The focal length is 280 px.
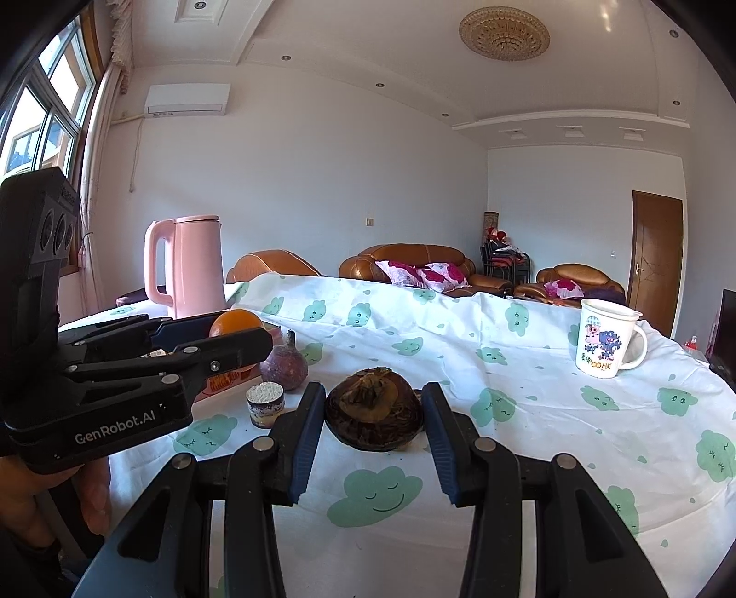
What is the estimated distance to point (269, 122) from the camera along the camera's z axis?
7.047 feet

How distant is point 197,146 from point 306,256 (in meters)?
1.578

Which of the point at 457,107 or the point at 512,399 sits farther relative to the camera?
the point at 457,107

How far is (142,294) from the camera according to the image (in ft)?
5.040

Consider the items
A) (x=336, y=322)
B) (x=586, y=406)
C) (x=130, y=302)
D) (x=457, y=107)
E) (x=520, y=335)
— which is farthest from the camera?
(x=457, y=107)

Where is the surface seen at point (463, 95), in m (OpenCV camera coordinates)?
(1.166, -2.789, 2.610)

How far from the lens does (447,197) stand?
12.396 feet

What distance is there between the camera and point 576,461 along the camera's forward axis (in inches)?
2.37

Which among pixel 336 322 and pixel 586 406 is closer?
pixel 586 406

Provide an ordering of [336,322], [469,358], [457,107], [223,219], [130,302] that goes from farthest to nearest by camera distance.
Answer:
[457,107]
[223,219]
[130,302]
[336,322]
[469,358]

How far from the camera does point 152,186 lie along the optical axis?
5.501 feet

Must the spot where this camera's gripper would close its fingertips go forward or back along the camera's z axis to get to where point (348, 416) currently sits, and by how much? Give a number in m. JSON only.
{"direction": "back", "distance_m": 0.022}

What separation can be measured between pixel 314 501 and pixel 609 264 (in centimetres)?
446.1

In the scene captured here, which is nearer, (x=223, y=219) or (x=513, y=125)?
(x=223, y=219)

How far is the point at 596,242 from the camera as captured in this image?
3.007 meters

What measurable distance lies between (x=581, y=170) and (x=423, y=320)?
14.816 feet

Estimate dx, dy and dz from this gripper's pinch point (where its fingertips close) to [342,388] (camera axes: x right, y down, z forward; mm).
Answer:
(-13, -6, -13)

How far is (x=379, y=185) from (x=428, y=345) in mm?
3105

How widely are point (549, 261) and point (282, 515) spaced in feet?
15.109

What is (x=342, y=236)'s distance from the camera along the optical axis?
115.68 inches

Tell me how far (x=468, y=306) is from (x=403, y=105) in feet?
12.363

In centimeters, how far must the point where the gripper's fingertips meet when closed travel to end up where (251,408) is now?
13.8

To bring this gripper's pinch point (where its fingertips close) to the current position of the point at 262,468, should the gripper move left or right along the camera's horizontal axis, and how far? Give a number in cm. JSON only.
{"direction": "left", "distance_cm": 3.2}

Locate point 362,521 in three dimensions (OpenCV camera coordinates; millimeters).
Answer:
(-5, 120, 134)

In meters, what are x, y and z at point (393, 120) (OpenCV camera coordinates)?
(0.281, -2.509, 2.964)

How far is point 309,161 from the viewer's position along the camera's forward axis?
2.520m

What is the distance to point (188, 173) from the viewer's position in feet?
6.081
